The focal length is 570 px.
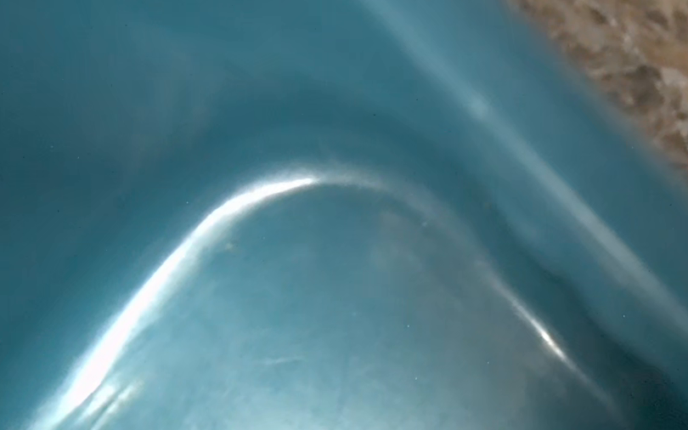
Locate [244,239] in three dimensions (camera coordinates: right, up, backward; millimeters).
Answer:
(-16, -5, -112)

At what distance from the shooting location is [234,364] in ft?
0.364

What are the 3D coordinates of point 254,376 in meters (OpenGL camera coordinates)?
(-0.015, -0.027, -0.109)

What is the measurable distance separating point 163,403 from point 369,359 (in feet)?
0.130

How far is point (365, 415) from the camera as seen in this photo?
0.101 metres

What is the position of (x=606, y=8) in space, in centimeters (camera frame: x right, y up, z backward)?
(4.4, 3.3, -9.3)

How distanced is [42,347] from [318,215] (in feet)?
0.181

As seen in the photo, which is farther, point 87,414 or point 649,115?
point 87,414

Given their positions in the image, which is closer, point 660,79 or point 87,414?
point 660,79

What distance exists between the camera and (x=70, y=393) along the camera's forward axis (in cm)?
12.3

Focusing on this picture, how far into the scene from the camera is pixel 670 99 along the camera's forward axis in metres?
0.087

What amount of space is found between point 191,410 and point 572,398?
0.225 feet

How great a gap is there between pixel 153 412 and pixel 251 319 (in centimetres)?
2.5

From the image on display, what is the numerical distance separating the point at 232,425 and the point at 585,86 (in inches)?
3.31

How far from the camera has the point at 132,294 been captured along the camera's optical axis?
0.119 m

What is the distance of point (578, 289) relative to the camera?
0.294 ft

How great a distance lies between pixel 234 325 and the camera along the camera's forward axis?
11.2cm

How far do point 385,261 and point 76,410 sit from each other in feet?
0.212

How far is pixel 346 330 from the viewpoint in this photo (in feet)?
0.339

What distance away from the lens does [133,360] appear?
119mm
